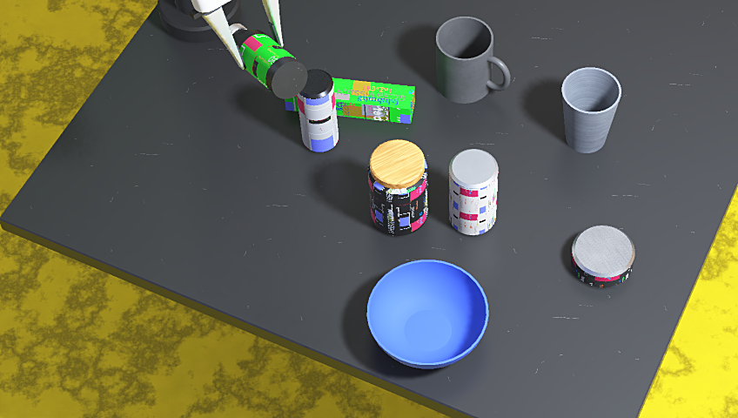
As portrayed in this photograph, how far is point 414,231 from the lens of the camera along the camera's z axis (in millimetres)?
2114

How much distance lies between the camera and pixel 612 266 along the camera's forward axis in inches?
80.18

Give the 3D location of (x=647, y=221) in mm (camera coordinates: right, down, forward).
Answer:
(389, 18, 2117)

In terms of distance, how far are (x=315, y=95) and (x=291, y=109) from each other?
15.7 centimetres

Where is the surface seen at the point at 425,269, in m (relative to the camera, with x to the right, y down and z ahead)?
(0.076, 0.082, 2.041)

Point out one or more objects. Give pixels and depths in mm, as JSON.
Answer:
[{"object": "mug", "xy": [466, 72], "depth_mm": 2187}, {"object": "bowl", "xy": [427, 313], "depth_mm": 2044}]

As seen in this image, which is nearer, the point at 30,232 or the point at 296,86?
the point at 296,86

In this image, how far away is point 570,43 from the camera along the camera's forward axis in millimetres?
2303

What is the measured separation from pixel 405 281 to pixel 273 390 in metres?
0.819

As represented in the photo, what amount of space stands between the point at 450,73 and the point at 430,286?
337 mm

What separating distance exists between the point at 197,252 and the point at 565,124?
0.553 meters

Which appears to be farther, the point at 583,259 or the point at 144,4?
the point at 144,4

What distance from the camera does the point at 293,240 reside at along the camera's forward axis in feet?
6.967

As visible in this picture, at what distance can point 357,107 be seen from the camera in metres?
2.218

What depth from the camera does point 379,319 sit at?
2018mm

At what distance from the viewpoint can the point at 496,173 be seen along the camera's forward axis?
2.028m

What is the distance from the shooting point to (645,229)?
6.921ft

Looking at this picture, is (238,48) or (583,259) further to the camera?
(583,259)
